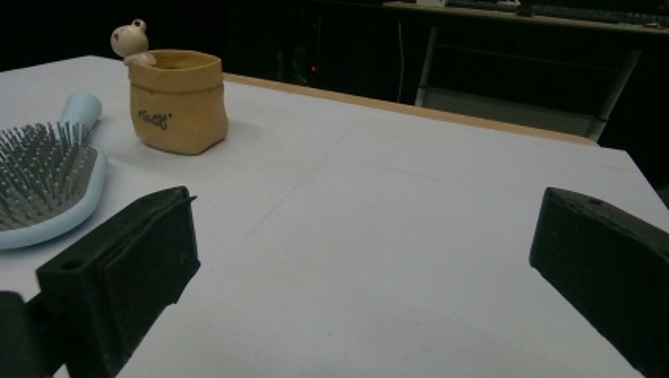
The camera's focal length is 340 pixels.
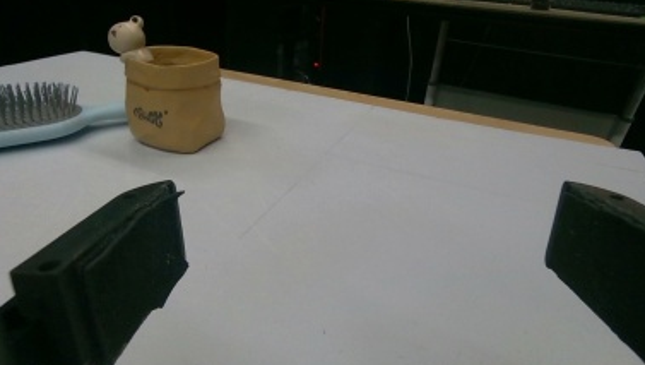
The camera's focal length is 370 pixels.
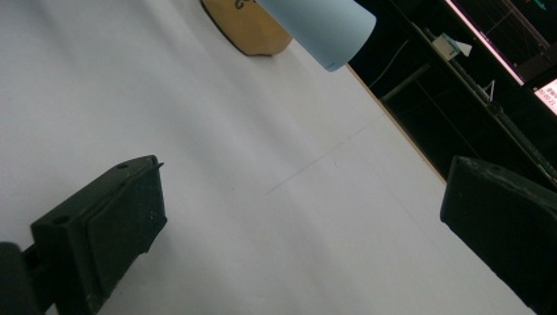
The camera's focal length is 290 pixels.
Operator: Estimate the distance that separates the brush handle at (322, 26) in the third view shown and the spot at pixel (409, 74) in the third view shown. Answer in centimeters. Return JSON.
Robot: {"estimate_cm": 156.6}
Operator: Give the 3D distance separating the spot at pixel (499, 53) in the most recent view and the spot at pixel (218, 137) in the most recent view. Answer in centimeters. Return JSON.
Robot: {"estimate_cm": 164.3}
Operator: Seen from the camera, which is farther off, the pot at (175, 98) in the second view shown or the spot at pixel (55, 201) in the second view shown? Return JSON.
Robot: {"estimate": "pot at (175, 98) in the second view shown"}
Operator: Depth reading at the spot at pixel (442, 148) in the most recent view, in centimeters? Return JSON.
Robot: {"estimate_cm": 153.1}
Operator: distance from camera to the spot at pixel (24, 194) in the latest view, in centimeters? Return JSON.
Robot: {"estimate_cm": 8.7}
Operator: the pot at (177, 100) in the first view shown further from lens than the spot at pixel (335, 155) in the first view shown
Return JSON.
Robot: {"estimate": false}
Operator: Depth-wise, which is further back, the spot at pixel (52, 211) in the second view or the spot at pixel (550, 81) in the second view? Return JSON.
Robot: {"estimate": "spot at pixel (550, 81) in the second view"}
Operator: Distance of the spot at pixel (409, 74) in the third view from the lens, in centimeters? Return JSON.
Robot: {"estimate_cm": 148.1}
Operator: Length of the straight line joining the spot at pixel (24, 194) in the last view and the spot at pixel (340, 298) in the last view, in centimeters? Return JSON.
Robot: {"estimate_cm": 13.8}
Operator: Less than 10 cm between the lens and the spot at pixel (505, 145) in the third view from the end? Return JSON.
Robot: {"estimate": false}
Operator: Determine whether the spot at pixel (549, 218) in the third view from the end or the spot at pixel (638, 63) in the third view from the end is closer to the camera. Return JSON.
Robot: {"estimate": "spot at pixel (549, 218) in the third view from the end"}
